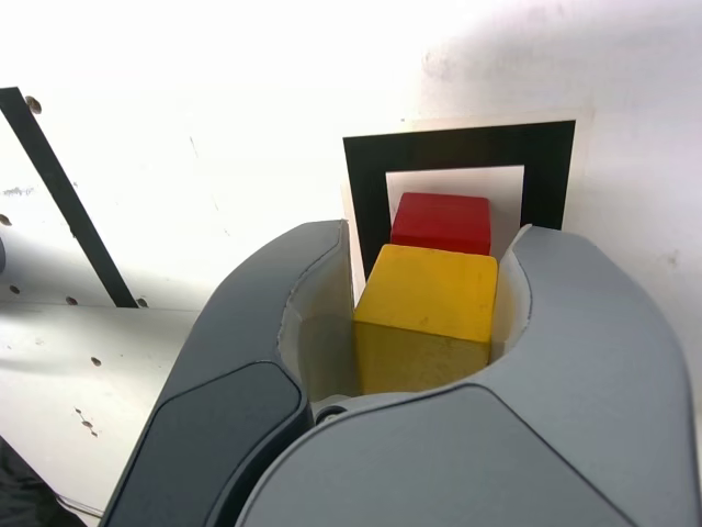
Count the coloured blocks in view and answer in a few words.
Two blocks
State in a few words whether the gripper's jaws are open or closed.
Open, around a block
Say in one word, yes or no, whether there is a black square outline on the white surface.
Yes
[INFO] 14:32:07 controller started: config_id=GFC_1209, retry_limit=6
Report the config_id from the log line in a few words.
GFC_1209
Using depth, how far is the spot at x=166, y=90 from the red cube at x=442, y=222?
I'd say 14.5 cm.
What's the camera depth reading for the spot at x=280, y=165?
21.3 cm or so.
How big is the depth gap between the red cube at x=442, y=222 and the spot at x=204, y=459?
Approximately 11.8 cm.
